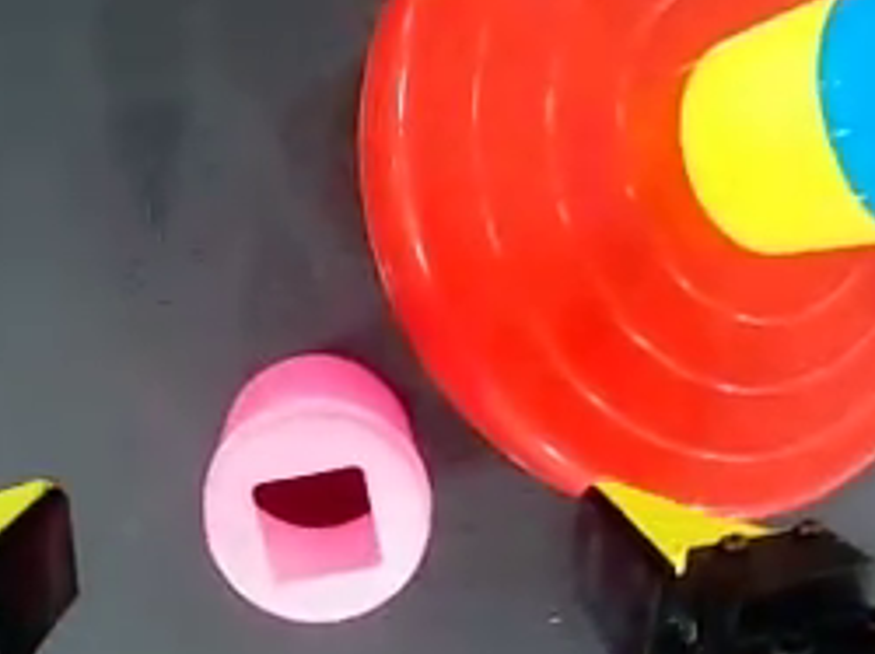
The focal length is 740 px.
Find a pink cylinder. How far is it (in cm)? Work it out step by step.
Pixel: (313, 494)
Edges: (204, 487), (428, 487)
Size in the image = 428 - 204 = 224 px
Actual size ≈ 3.3 cm
Depth = focal length · actual size / size in the image = 740 · 3.3 / 224 = 10.9 cm
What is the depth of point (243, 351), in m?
0.156
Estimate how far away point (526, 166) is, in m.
0.137
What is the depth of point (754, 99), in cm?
11.7
